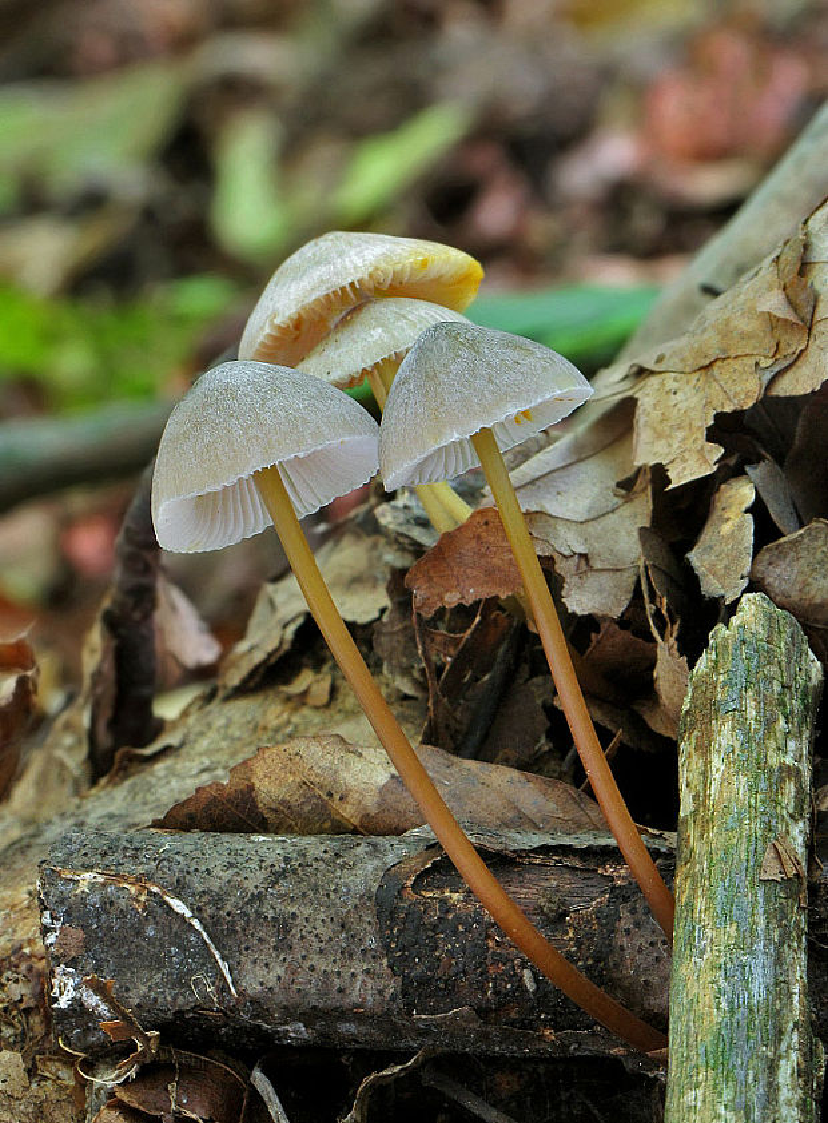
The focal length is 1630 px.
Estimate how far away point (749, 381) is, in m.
0.19
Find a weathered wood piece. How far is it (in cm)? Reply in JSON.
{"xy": [339, 943], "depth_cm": 16.3}
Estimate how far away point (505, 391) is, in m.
0.15
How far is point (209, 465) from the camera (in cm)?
15.5
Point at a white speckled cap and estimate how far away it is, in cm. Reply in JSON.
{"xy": [349, 286], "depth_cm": 18.7}
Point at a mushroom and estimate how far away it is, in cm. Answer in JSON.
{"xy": [259, 485], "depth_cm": 16.1}
